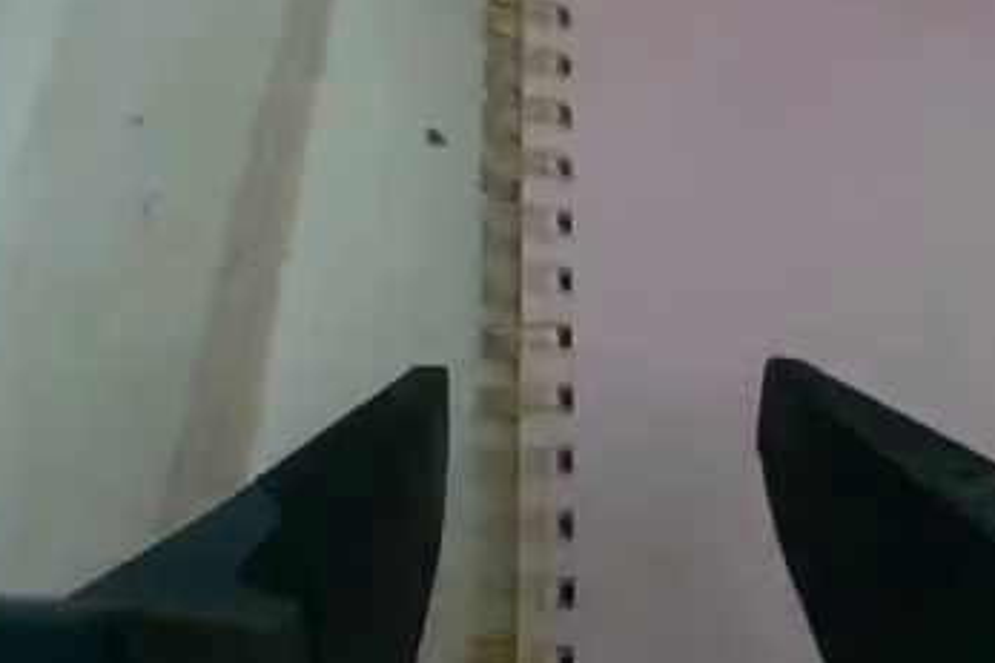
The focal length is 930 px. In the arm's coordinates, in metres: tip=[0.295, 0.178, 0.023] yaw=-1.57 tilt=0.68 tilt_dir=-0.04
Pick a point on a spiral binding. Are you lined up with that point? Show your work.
Spiral binding: at (517, 431)
Where the gripper would land if it went straight down: (581, 430)
Error right in the picture ≈ -0.009 m
Error up in the picture ≈ 0.000 m
Picture right, in the arm's axes = (cos(yaw), sin(yaw)) = (cos(-1.57), sin(-1.57)) = (0.001, -1.000)
Picture up, in the arm's axes = (-sin(yaw), cos(yaw)) = (1.000, 0.001)
Move = error right × picture right + error up × picture up = -0.009 × (0.001, -1.000) + 0.000 × (1.000, 0.001) = (0.000, 0.009) m
Goal = tip + move = (0.295, 0.178) + (0.000, 0.009) = (0.295, 0.187) m
Length of the move = √(0.000² + 0.009²) = 0.009 m
Lined up (within 0.02 m)? 0.009 < 0.02, so yes
